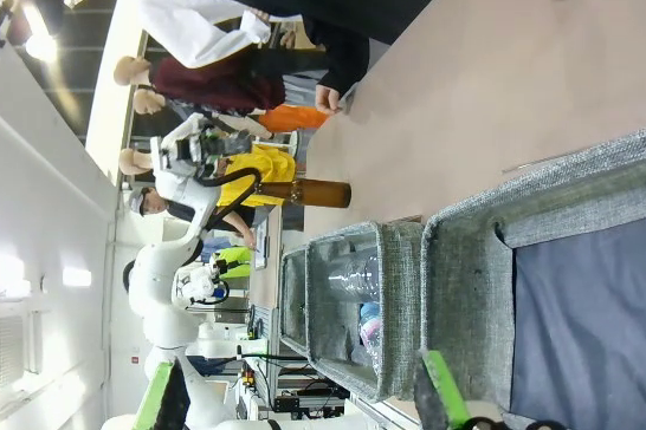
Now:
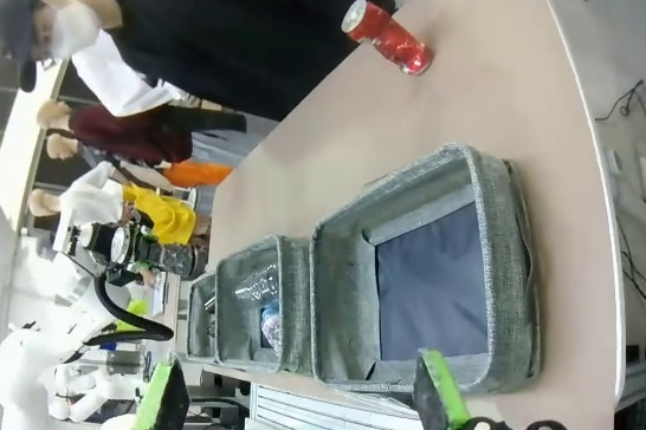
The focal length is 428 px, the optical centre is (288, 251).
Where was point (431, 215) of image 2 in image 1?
[601, 219]
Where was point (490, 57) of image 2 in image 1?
out of view
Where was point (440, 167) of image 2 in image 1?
[637, 161]
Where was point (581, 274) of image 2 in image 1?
out of view
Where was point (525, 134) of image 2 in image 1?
out of view
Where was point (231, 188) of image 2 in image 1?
[326, 143]
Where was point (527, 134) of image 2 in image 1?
out of view
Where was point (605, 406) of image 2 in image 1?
out of view
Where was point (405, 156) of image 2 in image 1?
[554, 118]
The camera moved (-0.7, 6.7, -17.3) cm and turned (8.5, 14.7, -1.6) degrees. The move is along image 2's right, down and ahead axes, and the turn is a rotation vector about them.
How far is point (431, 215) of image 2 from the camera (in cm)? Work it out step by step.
Same point in image 1: (601, 219)
Lens distortion: too large to triangulate
Estimated depth ≈ 49.4 cm
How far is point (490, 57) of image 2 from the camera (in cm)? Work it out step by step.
Same point in image 1: out of view, so can't triangulate
Estimated depth ≈ 42.8 cm
